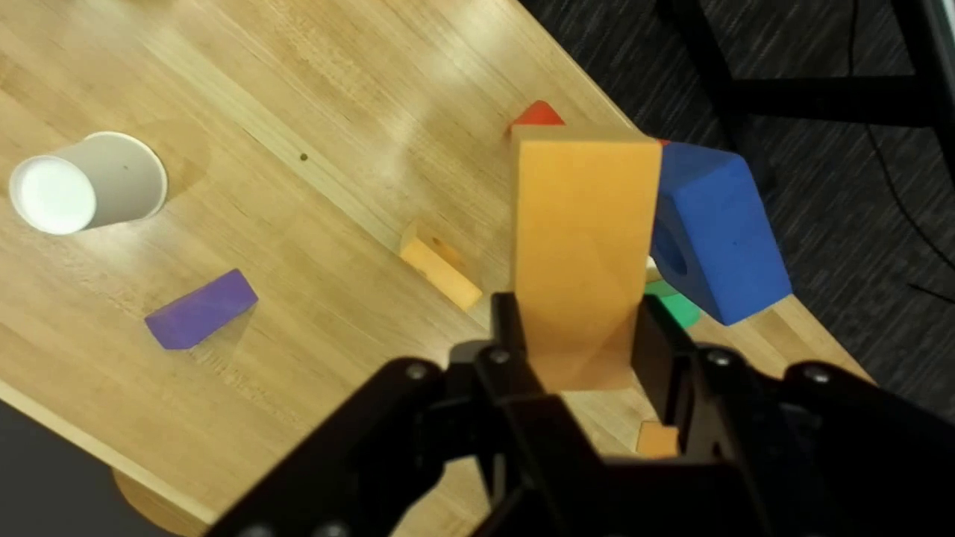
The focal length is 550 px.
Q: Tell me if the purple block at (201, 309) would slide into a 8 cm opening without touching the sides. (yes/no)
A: Yes.
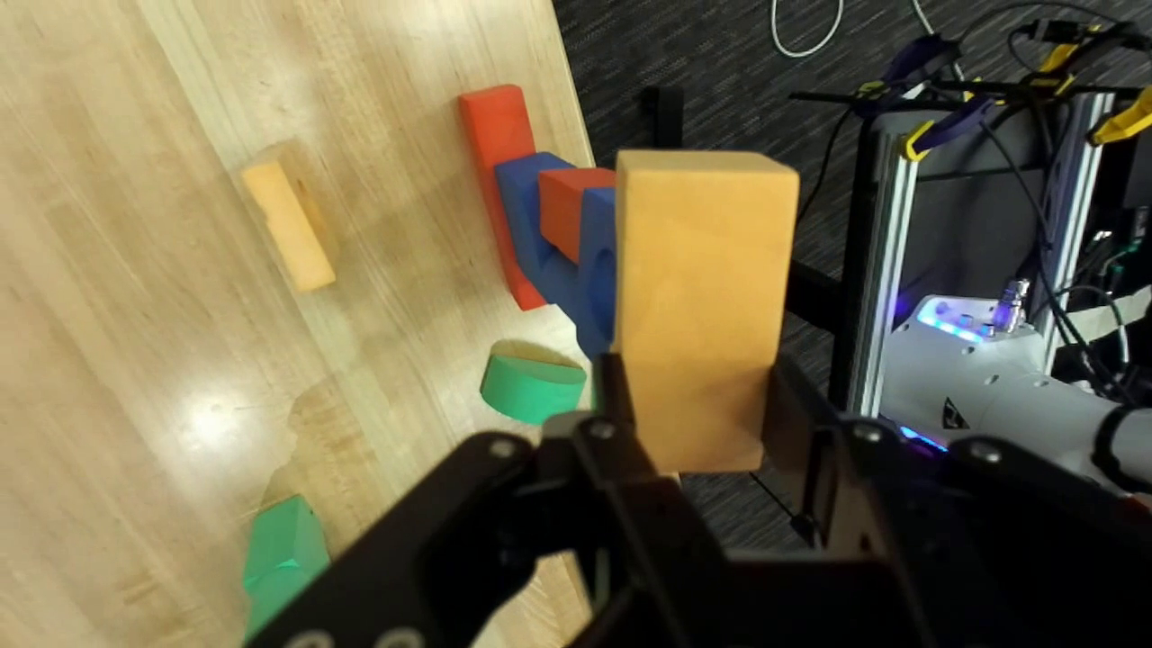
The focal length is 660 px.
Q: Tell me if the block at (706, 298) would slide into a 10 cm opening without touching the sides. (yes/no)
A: Yes.
